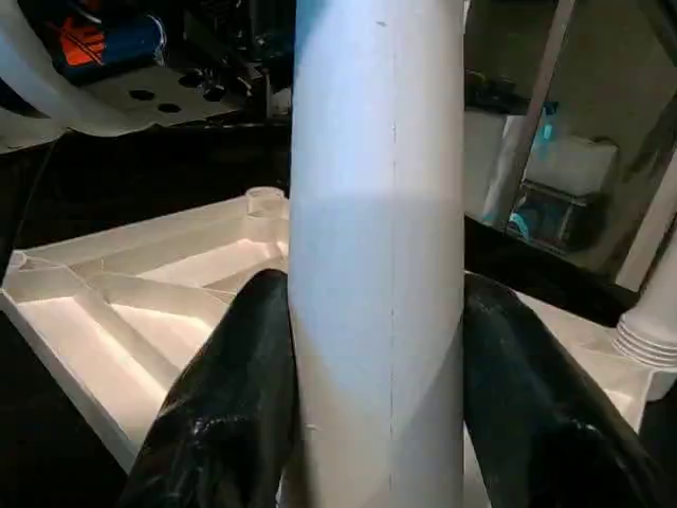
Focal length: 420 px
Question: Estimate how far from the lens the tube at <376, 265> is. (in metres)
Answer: I'd say 0.079 metres.

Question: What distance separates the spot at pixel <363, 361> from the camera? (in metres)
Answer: Around 0.077 metres.

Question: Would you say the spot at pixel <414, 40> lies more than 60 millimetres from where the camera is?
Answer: Yes

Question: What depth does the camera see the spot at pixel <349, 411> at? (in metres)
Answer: Approximately 0.077 metres.

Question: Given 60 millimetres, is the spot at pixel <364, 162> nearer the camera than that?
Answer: No

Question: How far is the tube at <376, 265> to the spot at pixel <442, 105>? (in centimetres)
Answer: My estimate is 3.7 centimetres.

